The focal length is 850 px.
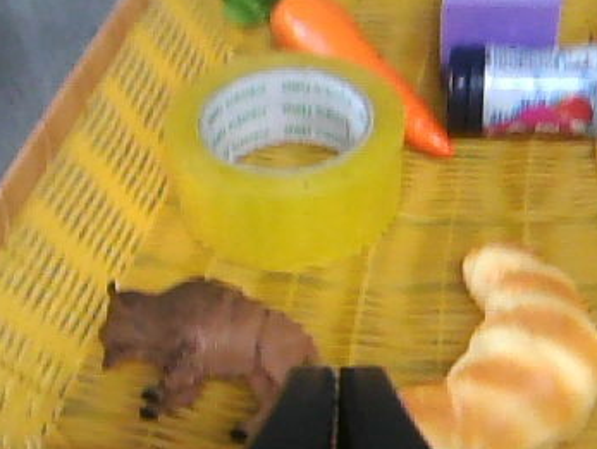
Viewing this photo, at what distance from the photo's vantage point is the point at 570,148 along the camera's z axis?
1.388ft

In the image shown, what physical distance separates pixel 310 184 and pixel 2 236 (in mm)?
122

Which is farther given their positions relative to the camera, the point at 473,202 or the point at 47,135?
the point at 473,202

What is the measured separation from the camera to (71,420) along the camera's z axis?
326mm

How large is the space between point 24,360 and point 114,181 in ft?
0.329

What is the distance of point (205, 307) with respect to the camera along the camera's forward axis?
33.1 centimetres

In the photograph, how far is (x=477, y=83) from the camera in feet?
1.342

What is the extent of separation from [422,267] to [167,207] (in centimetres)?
12.9

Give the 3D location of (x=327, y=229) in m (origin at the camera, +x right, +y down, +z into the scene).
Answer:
(0.013, 0.002, 0.369)

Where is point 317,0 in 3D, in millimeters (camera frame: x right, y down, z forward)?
(11, -123, 467)

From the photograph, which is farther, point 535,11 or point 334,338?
point 535,11

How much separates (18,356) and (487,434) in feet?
0.565

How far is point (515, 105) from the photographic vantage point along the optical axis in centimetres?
40.7

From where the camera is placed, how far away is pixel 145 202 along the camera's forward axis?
0.409 m

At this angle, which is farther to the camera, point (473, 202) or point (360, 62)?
point (360, 62)

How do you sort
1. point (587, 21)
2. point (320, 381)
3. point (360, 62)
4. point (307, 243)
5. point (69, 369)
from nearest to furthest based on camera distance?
1. point (320, 381)
2. point (69, 369)
3. point (307, 243)
4. point (360, 62)
5. point (587, 21)

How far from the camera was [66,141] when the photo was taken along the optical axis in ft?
1.204

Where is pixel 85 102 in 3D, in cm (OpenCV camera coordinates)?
(-9.5, -5.5, 38.5)

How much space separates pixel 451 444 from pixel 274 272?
5.05 inches

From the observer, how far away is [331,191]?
13.98 inches

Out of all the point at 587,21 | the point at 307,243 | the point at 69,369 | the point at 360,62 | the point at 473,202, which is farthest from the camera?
the point at 587,21

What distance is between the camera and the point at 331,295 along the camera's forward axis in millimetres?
372

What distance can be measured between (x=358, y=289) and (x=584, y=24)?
0.229 metres
